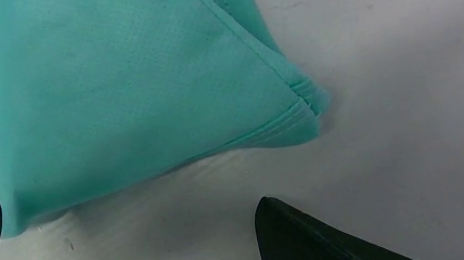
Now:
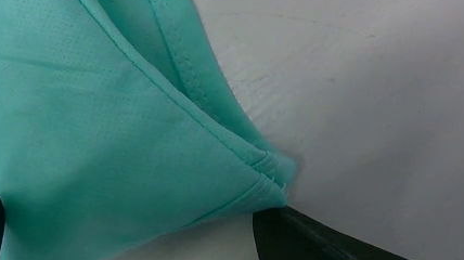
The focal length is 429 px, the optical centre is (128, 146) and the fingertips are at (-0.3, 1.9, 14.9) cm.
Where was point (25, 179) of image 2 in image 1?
[52, 93]
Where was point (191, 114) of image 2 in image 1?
[231, 29]
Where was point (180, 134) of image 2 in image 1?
[220, 49]
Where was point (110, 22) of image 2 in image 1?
out of view
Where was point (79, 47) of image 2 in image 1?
out of view
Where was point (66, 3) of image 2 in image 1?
out of view
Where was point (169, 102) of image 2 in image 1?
[210, 15]
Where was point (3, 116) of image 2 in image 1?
[31, 28]
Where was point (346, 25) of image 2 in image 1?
out of view
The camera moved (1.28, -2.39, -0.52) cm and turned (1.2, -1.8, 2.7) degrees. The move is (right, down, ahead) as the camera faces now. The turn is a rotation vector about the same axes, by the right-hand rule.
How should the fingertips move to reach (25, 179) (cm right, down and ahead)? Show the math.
Match in image 1: (52, 93)
Lens distortion: small
Without the rotation = (52, 93) rotated by (-1.2, 1.8, -2.7) degrees = (64, 106)
Shift in y = 106 - 179 = -73 px
Pixels from centre = 106 - 146 = -40 px
Depth = (focal length × move down - pixels from centre × move ahead) / shift = (429 × (-2.39) - (-40) × (-0.52)) / (-73) = (-1025.31 - 20.8) / (-73) = -1046.11 / (-73) = 14.3 cm
Right of the camera = (x - centre x) × depth / focal length = (25 - 128) × 14.3 / 429 = -3.4 cm
Down from the camera = (y - centre y) × depth / focal length = (179 - 146) × 14.3 / 429 = 1.1 cm
Offset = (right, down, depth) - fingertips = (-3.4, 1.1, 14.3) - (-0.3, 1.9, 14.9) = (-3.1, -0.8, -0.6) cm
Is that point where the fingertips would close? maybe
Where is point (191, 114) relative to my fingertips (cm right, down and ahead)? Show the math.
Match in image 1: (231, 29)
Lens distortion: small
Without the rotation = (231, 29) rotated by (-1.2, 1.8, -2.7) degrees = (239, 33)
Shift in y = 33 - 114 = -81 px
Pixels from centre = 33 - 146 = -113 px
Depth = (focal length × move down - pixels from centre × move ahead) / shift = (429 × (-2.39) - (-113) × (-0.52)) / (-81) = (-1025.31 - 58.76) / (-81) = -1084.07 / (-81) = 13.4 cm
Right of the camera = (x - centre x) × depth / focal length = (191 - 128) × 13.4 / 429 = 2.0 cm
Down from the camera = (y - centre y) × depth / focal length = (114 - 146) × 13.4 / 429 = -1.0 cm
Offset = (right, down, depth) - fingertips = (2.0, -1.0, 13.4) - (-0.3, 1.9, 14.9) = (2.3, -2.9, -1.5) cm
Is that point where the fingertips would close? no
